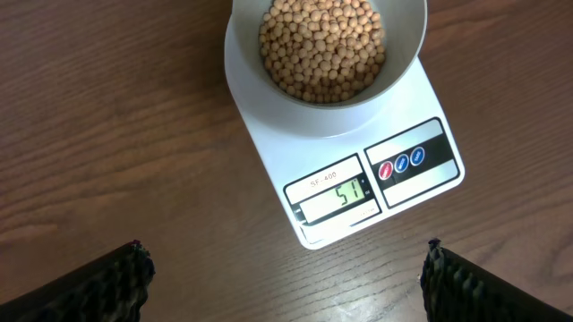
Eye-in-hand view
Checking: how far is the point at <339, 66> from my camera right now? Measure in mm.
I'd say 211 mm.

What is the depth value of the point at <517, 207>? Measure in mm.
It's about 257 mm away.

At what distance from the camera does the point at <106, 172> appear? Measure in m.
The point at <106, 172> sits about 0.263 m away.

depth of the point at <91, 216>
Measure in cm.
Maybe 26.3 cm.

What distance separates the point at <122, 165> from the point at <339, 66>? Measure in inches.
8.2 in or so.

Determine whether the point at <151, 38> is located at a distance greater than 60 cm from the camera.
Nope

